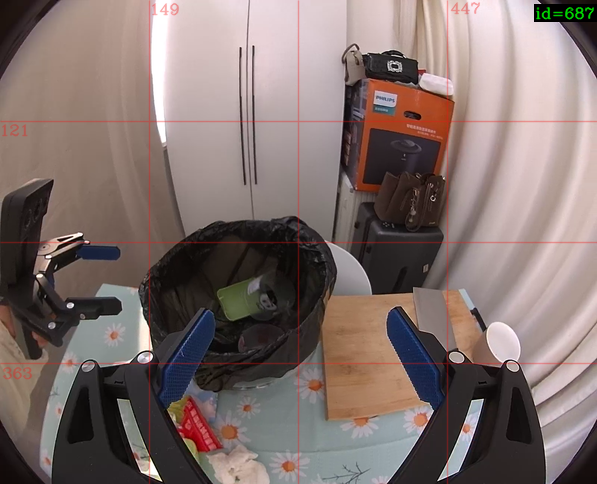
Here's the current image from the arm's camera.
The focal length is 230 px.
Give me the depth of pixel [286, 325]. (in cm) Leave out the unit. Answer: 39.3
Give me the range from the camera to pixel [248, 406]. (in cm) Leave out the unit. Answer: 29.2
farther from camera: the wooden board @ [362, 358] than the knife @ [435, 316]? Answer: no
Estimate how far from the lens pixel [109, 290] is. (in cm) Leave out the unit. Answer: 45.3
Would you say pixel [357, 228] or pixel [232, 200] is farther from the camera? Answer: pixel [232, 200]
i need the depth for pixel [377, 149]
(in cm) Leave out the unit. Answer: 89.3
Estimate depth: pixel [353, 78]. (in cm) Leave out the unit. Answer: 83.0
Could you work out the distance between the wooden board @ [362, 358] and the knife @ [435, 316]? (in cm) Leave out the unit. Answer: 19.0
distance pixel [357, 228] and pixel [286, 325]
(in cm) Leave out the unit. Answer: 83.0
